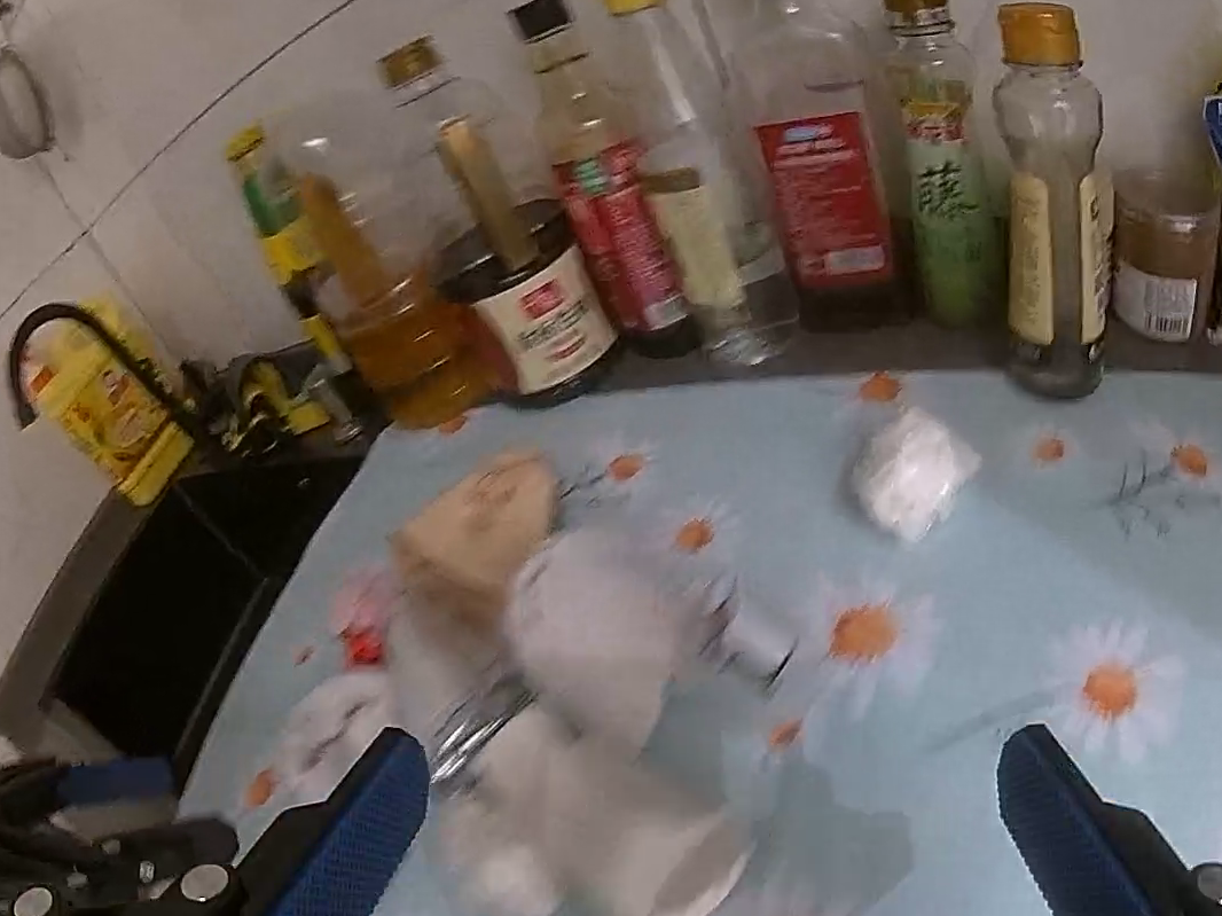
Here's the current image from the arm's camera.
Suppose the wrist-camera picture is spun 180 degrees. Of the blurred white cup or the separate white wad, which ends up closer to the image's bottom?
the separate white wad
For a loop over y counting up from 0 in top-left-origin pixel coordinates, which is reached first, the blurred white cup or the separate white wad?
the separate white wad
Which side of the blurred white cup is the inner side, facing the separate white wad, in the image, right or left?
right
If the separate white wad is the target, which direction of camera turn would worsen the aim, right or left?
left
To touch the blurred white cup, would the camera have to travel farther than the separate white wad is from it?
no
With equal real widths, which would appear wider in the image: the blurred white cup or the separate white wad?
the blurred white cup
